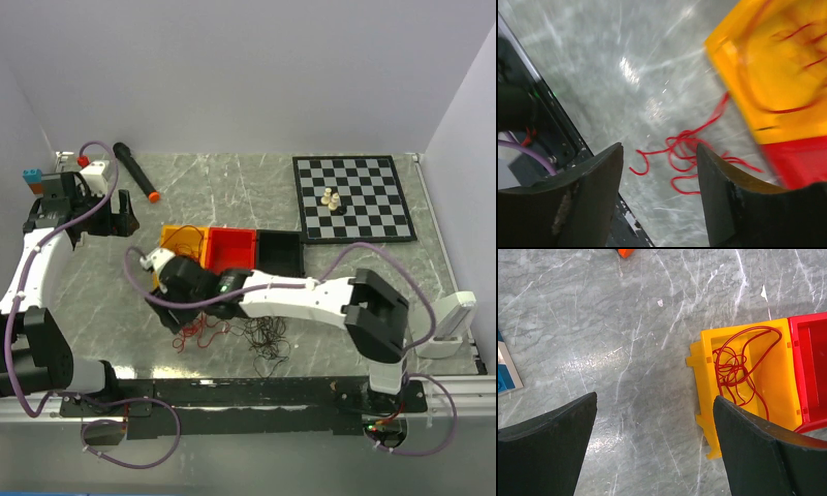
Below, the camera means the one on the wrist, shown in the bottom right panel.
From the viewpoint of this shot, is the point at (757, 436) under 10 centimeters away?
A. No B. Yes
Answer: B
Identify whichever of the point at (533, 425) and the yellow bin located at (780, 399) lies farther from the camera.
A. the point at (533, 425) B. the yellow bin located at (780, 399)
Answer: B
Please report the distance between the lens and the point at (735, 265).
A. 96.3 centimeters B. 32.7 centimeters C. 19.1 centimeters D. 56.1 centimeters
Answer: B
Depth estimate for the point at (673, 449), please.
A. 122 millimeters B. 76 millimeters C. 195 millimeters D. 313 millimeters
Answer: D
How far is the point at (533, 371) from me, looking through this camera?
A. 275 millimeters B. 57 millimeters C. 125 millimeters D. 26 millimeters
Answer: A
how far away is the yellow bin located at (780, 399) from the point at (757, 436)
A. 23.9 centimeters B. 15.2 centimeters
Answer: A
